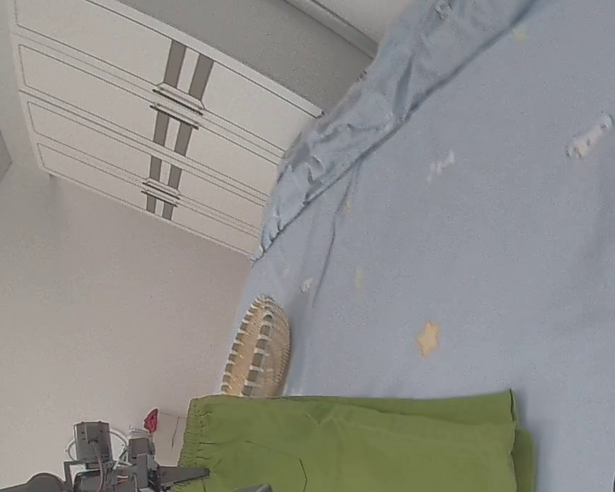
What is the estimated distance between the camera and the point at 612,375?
155 millimetres

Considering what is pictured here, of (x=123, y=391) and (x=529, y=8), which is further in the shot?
(x=123, y=391)

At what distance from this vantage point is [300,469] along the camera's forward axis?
40.8 centimetres

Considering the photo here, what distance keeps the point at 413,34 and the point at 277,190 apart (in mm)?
728

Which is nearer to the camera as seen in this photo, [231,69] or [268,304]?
[268,304]

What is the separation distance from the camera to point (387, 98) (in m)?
0.702

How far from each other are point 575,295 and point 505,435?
0.112 m

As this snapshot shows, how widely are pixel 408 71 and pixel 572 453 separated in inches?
26.57

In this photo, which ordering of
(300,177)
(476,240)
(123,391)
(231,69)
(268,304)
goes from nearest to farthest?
(476,240) → (268,304) → (300,177) → (231,69) → (123,391)

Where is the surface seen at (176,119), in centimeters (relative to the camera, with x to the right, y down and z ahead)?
(-63.2, -58.9, 176.8)

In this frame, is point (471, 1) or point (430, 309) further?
point (471, 1)

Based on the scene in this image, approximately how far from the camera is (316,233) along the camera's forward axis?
869 mm

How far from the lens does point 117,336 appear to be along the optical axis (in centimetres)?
330.0

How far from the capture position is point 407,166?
0.567m

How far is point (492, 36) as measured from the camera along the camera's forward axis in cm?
49.0

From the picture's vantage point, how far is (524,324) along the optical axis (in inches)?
9.32

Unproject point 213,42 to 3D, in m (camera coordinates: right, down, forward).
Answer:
(-0.389, -0.762, 1.375)

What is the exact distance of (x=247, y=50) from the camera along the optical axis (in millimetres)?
1427

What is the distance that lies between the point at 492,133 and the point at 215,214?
2.227m

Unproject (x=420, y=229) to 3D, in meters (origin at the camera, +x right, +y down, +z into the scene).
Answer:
(0.138, -0.023, 0.443)

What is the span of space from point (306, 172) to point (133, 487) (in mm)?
832

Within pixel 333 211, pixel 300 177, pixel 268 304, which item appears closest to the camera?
pixel 268 304

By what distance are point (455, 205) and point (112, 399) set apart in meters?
3.650
